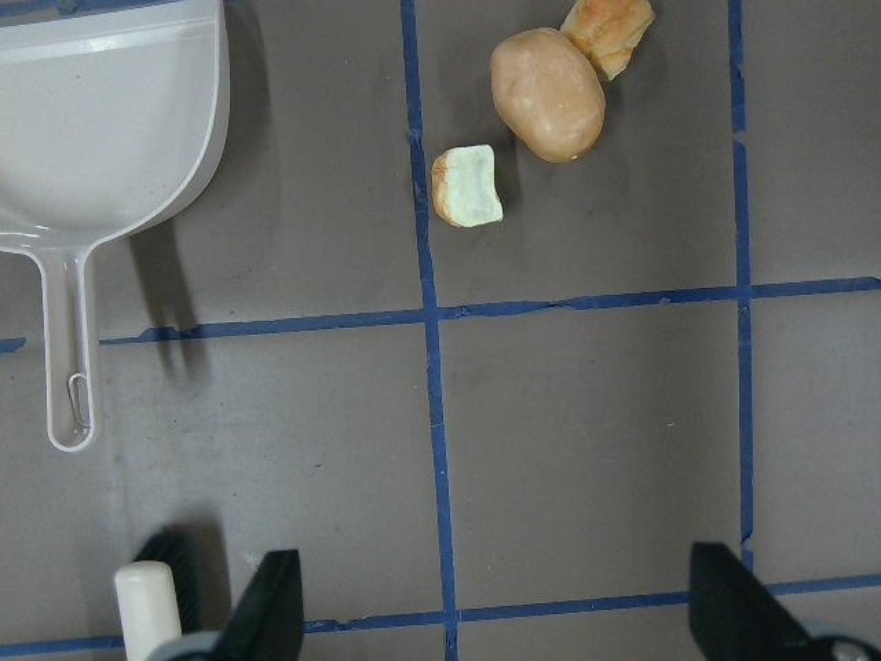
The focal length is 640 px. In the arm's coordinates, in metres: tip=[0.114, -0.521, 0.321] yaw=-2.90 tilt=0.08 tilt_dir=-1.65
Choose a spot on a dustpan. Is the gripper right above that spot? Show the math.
Dustpan: pixel (114, 99)
Where the gripper would land: (450, 391)
Offset right in the picture ≈ -0.235 m
Offset up in the picture ≈ 0.216 m
Picture right, in the arm's axes = (cos(yaw), sin(yaw)) = (cos(-2.90), sin(-2.90)) = (-0.971, -0.239)
Picture up, in the arm's axes = (-sin(yaw), cos(yaw)) = (0.239, -0.971)
Move = offset right × picture right + offset up × picture up = -0.235 × (-0.971, -0.239) + 0.216 × (0.239, -0.971) = (0.280, -0.154) m
Target = tip + move = (0.114, -0.521) + (0.280, -0.154) = (0.394, -0.675) m
Length of the move = √(0.280² + (-0.154)²) = 0.320 m
Lined up (within 0.02 m)? 0.320 ≥ 0.02, so no
